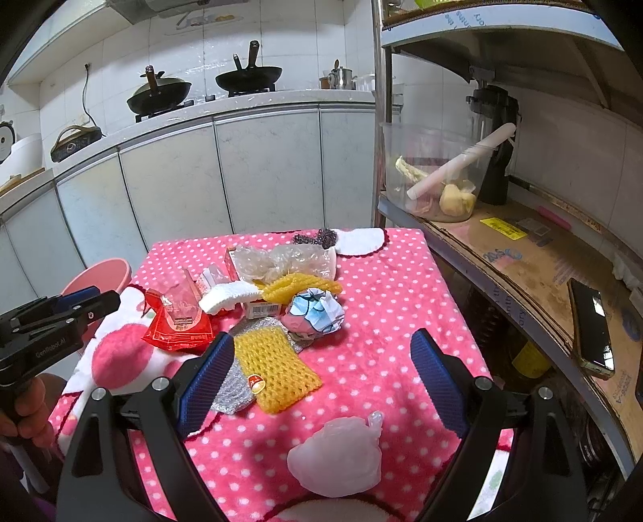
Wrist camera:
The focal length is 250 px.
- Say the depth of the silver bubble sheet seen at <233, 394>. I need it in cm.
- 18.8cm
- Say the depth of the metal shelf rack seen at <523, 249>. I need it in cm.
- 31.3cm
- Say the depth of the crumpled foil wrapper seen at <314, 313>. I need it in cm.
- 21.2cm
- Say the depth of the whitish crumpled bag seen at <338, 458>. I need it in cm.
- 12.0cm
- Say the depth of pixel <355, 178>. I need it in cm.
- 102.0cm
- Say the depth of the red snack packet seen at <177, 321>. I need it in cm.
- 24.3cm
